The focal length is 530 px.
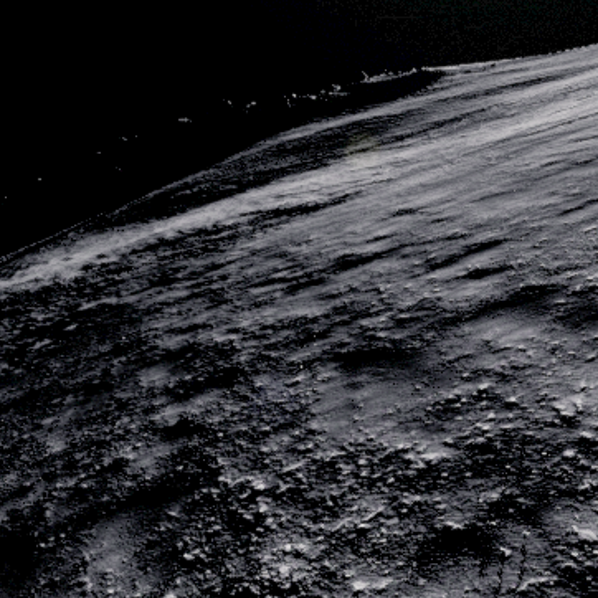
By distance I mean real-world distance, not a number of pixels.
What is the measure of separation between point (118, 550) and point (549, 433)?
3669 millimetres

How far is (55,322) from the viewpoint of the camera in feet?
57.9

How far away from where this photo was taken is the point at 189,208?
38.6 metres

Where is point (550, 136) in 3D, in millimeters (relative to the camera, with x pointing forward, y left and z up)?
(15012, -7479, 4851)

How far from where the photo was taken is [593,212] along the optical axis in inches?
274

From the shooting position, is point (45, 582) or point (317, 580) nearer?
point (317, 580)

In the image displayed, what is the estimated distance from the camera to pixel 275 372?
6.69m

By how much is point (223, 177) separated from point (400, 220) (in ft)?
119

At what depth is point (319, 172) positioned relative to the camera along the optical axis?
3244 cm

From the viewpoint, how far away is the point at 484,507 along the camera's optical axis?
3.34m

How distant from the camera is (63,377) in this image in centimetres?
1122

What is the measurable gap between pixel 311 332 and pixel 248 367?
97 cm

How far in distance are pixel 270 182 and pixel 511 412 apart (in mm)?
35329

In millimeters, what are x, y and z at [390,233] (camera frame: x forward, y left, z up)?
(10621, -1876, 1357)

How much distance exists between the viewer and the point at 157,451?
6.17 meters

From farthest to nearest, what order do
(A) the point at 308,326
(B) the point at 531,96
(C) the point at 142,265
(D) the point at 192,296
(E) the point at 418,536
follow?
(B) the point at 531,96
(C) the point at 142,265
(D) the point at 192,296
(A) the point at 308,326
(E) the point at 418,536

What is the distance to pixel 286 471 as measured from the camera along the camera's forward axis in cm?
470

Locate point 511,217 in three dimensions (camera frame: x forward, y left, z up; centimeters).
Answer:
(827, -342, 133)

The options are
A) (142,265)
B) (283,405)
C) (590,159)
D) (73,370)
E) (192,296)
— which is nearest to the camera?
(283,405)

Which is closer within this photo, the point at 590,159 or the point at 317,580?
the point at 317,580

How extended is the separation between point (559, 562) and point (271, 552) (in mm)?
1935

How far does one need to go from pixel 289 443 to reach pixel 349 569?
67.9 inches

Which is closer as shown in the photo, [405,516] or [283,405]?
[405,516]
